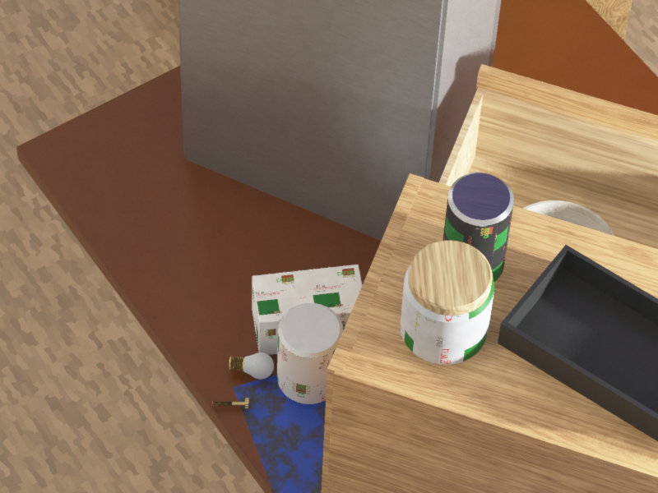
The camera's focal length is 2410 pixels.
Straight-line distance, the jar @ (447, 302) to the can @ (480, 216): 0.10 m.
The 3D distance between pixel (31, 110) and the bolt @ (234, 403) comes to 1.53 m.
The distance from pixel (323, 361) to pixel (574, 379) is 0.41 m.
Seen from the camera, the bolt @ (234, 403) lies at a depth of 2.78 m.
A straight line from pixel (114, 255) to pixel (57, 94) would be 1.35 m long.
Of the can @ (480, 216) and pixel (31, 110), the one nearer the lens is the can @ (480, 216).
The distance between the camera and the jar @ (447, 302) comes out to 2.35 m.
